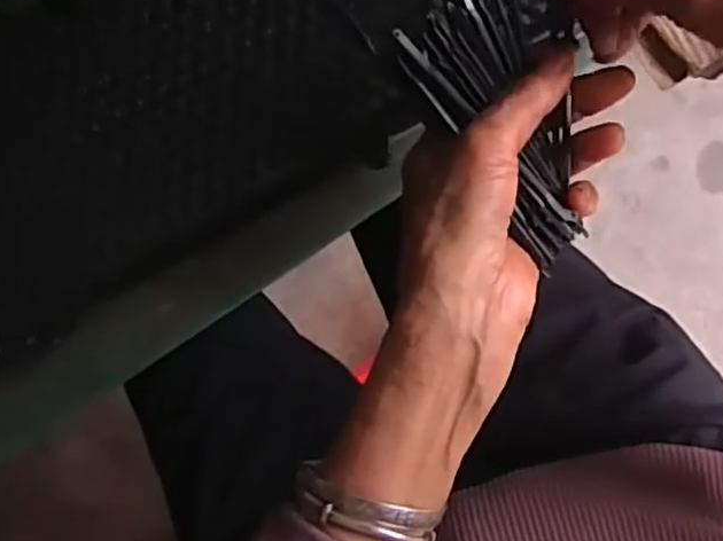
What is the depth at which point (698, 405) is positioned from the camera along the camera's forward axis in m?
0.467

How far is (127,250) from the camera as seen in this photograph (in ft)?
1.230

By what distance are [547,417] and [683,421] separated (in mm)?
85

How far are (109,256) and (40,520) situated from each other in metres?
0.765

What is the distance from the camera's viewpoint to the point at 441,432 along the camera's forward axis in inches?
11.49

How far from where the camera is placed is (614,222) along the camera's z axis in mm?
1043

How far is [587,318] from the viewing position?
18.94 inches

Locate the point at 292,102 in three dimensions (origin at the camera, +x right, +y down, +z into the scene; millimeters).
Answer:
(-32, -84, 385)

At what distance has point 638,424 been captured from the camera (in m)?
0.458

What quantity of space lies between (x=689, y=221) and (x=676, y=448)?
67.7 centimetres

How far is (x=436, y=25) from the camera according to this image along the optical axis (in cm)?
31.3

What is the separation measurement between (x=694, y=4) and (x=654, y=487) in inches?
10.64

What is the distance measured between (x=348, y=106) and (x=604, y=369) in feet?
0.756

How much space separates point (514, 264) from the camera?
0.981ft

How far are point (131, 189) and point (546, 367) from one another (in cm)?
26.3

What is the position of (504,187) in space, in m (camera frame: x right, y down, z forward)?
(0.057, -0.033, 0.294)

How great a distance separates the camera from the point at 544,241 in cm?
32.1

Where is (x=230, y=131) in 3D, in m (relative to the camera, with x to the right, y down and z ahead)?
(-0.061, -0.068, 0.379)
